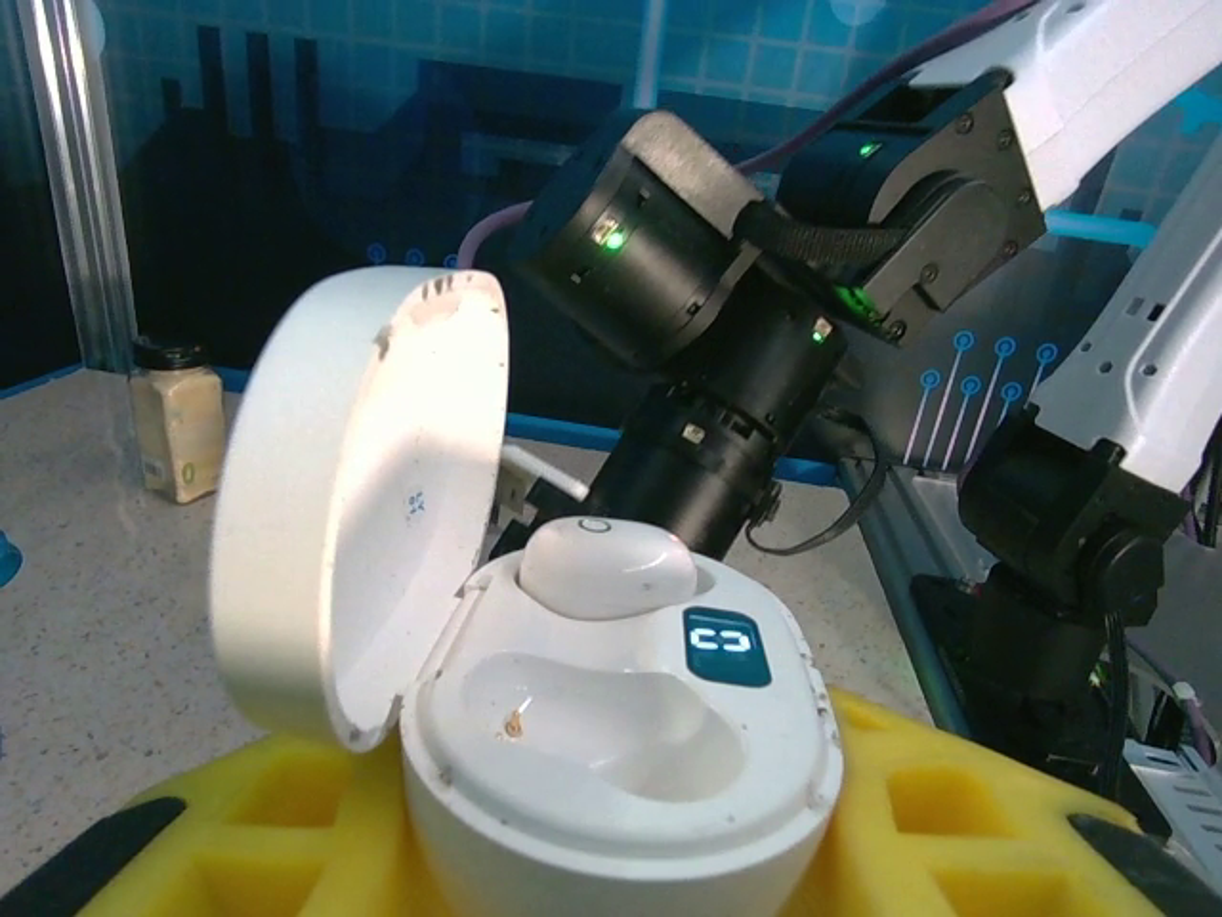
Query: If a robot mixed up left and right and fetched what it thought was the left one of the lid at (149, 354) and the white earbud at (587, 568) in this image, which would it bring, the white earbud at (587, 568) or the lid?
Result: the white earbud
Query: Listing them left to right as the camera sees them, which should I name first, the white earbud at (587, 568) or the lid?
Result: the lid
Query: With depth measured from the camera, does `depth(the lid) < depth(the white earbud at (587, 568))` hold?
Result: no
